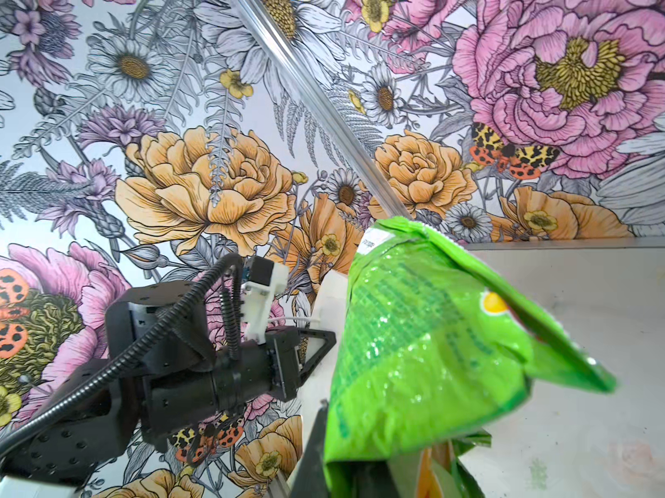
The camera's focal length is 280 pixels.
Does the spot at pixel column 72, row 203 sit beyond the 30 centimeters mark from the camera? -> Yes
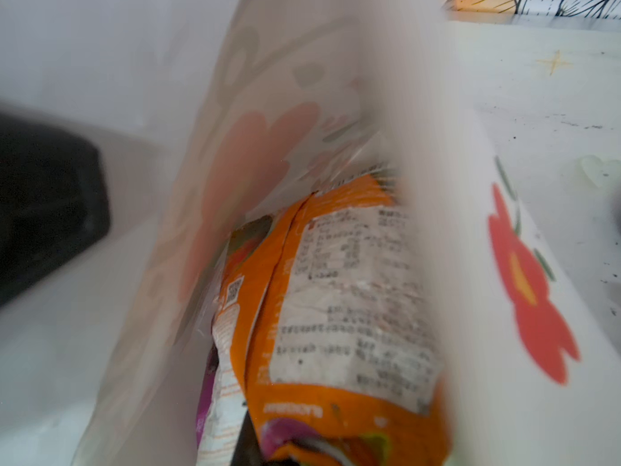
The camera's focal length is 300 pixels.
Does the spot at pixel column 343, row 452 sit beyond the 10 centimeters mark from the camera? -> No
